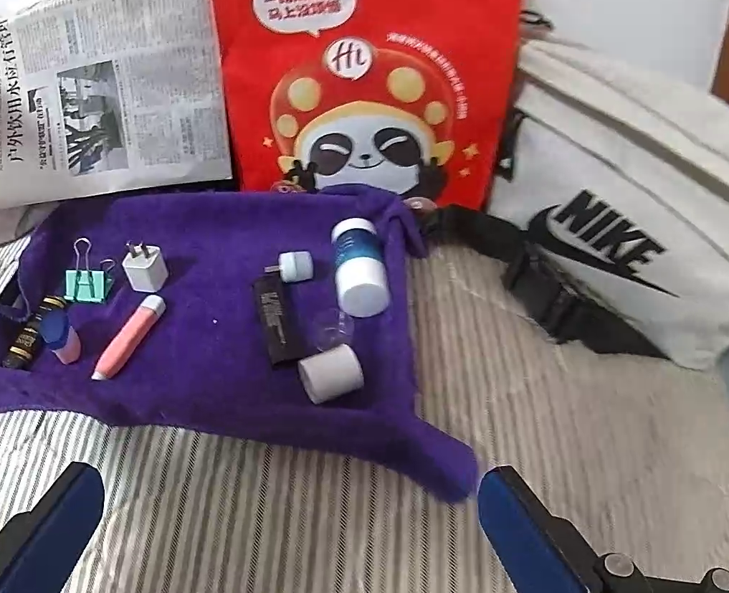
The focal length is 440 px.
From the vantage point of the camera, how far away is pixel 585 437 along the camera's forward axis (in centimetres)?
27.0

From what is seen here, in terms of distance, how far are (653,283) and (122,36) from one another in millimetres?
462

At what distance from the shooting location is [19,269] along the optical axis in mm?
300

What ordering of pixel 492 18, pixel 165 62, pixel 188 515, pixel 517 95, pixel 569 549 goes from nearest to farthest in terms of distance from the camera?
pixel 569 549, pixel 188 515, pixel 492 18, pixel 165 62, pixel 517 95

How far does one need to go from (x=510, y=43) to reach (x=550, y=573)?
335 mm

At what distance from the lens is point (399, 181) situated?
376mm

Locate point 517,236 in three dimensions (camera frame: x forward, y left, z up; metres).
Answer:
(0.366, -0.134, 0.053)

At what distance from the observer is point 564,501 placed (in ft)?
0.778

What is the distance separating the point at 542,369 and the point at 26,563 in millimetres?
321

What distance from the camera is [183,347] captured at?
0.293 metres

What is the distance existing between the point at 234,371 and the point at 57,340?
0.131 metres

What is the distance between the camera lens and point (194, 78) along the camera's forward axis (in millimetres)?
309

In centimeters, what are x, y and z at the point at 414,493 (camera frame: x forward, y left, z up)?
(23.8, -3.2, -11.3)

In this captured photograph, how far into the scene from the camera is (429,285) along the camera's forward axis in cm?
35.8

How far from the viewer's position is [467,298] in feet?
1.150

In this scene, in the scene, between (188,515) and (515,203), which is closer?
(188,515)

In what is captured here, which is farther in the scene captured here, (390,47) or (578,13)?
(578,13)

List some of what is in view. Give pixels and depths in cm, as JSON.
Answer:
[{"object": "purple towel", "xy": [211, 370], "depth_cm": 28.1}]
